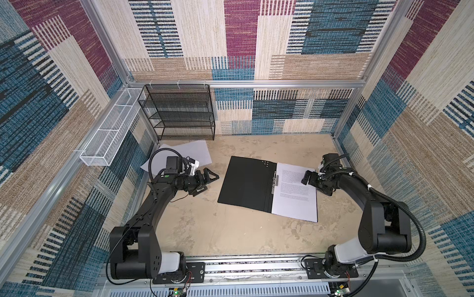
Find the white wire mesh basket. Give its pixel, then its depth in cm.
(102, 151), 71.2 cm
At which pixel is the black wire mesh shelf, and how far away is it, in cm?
(175, 115), 113.8 cm
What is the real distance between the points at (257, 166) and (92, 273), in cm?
85.4
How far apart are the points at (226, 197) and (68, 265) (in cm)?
62.1
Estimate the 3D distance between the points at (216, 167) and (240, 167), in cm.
13.8
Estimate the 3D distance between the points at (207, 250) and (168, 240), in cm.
18.6
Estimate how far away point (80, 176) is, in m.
0.677
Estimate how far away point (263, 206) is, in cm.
92.2
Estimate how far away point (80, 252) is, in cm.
66.7
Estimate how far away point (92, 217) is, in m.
0.727
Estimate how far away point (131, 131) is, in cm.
99.9
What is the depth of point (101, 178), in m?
0.776
